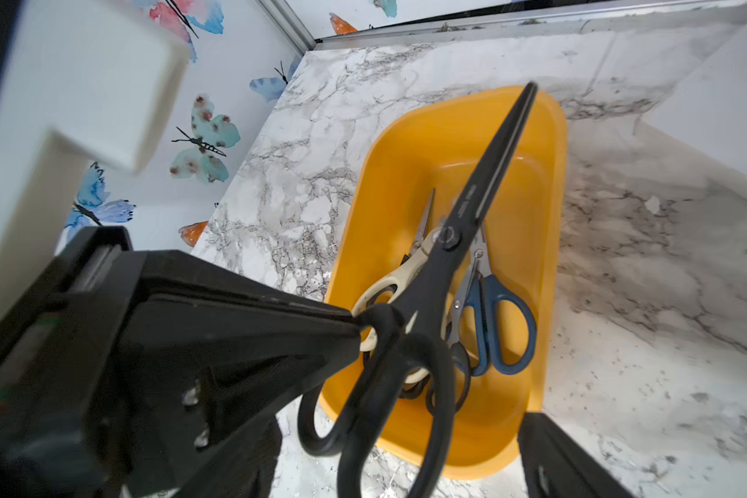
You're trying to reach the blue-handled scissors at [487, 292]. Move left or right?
Right.
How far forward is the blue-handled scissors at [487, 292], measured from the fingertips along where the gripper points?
0.140 m.
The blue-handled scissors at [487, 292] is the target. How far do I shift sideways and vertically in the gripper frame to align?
Right by 0.076 m and down by 0.037 m.
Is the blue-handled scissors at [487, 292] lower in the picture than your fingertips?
No.
